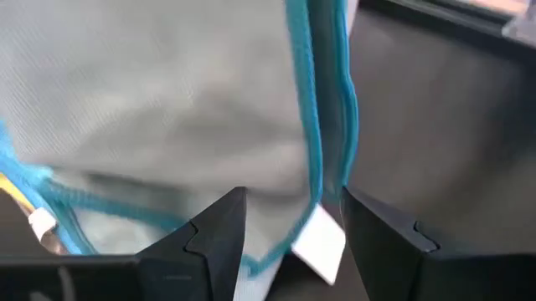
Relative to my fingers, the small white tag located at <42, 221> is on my left.
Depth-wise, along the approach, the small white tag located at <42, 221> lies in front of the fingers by 0.04 m.
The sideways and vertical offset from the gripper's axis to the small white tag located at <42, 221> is 0.15 m to the left and 0.04 m down.
